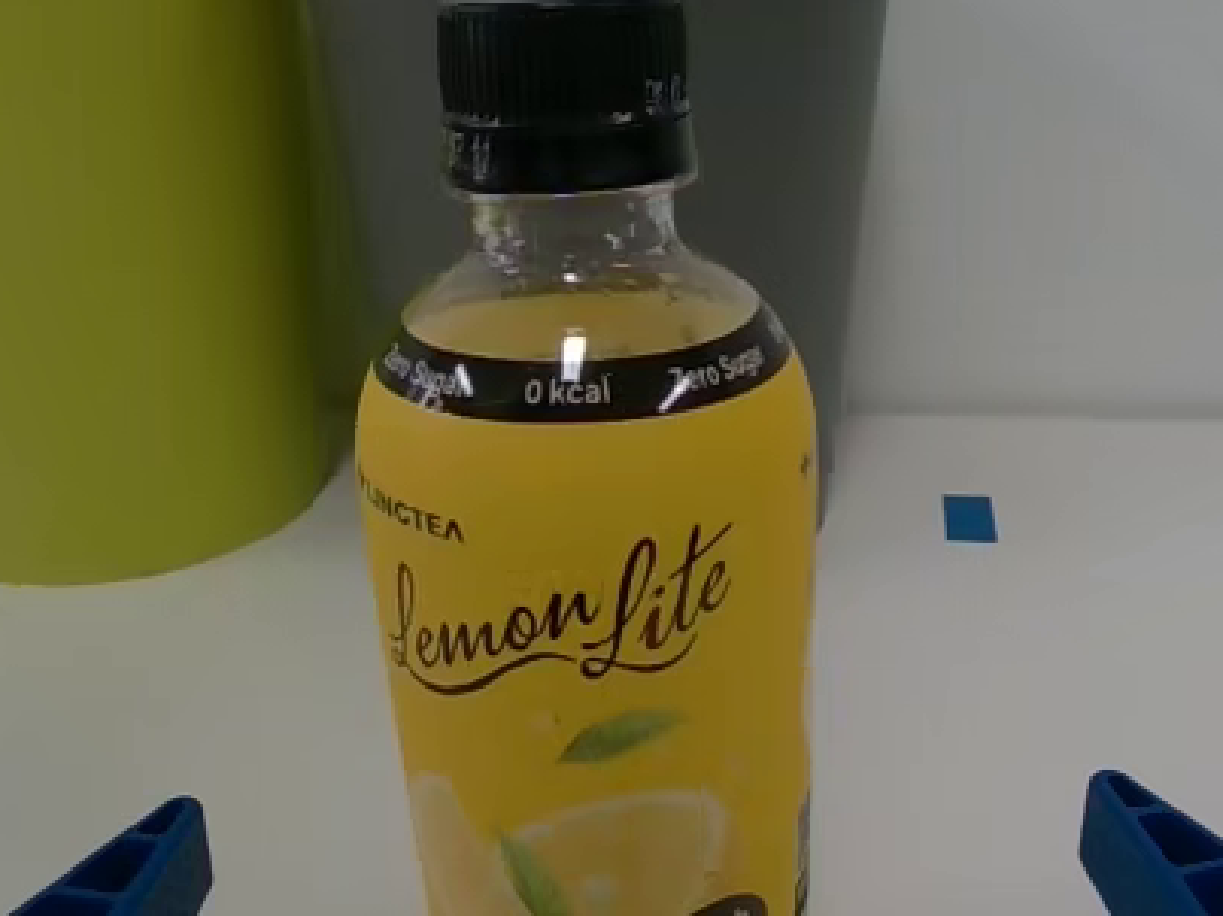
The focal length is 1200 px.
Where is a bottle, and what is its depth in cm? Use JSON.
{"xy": [599, 690], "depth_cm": 14.4}
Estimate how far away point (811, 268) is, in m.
0.38
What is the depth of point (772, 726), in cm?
15.8
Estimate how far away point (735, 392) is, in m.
0.14
